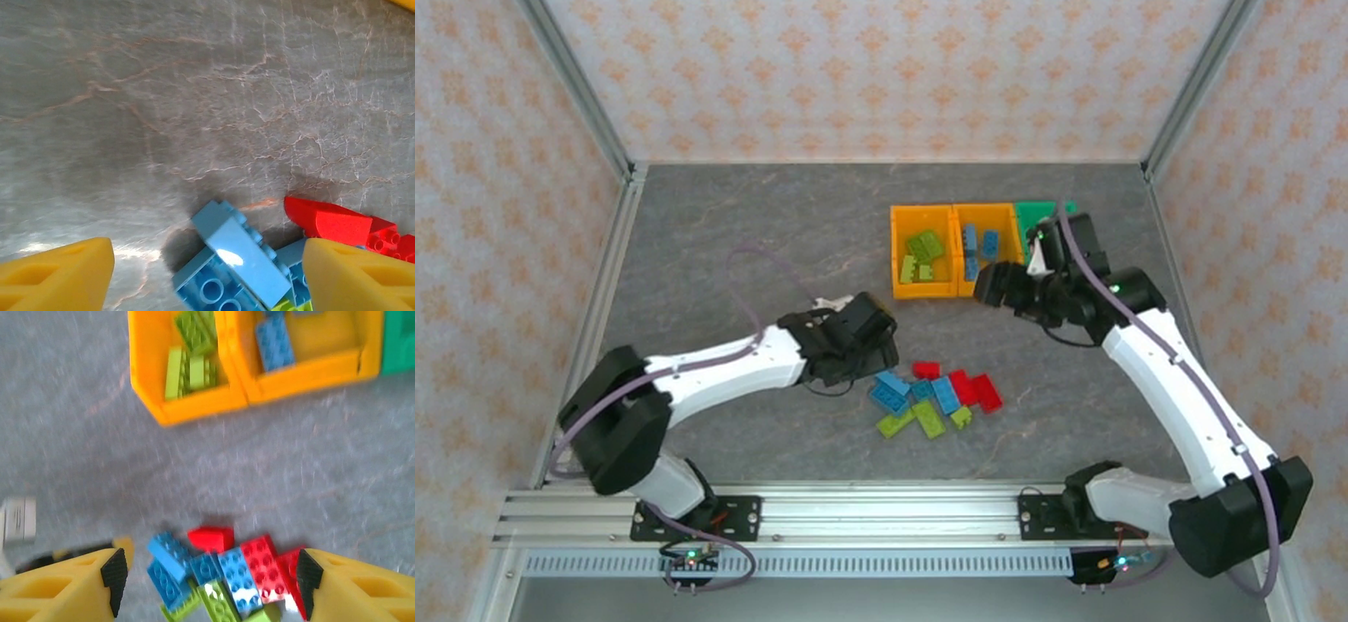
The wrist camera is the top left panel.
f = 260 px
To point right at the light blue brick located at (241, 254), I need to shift 0.7 inches right and 1.4 inches down.
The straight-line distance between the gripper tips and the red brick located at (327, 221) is 3.7 inches.
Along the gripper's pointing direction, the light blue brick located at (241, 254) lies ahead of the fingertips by 1.3 inches.
